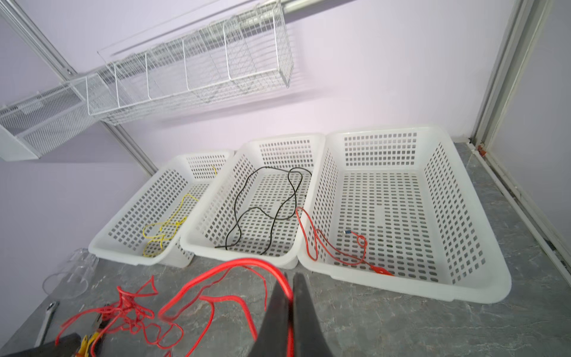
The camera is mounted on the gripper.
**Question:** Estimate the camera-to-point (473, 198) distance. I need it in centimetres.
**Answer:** 29.9

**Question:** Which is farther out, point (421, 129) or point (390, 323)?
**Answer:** point (421, 129)

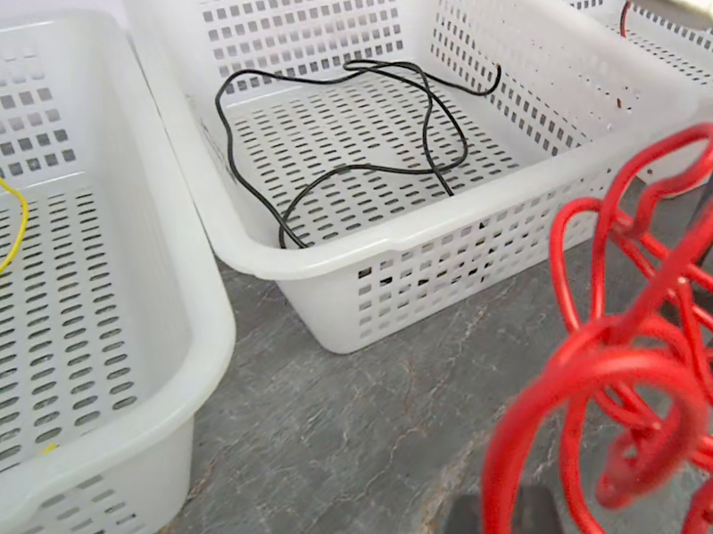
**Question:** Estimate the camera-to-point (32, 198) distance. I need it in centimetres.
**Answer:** 45.9

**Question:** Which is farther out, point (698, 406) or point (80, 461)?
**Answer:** point (80, 461)

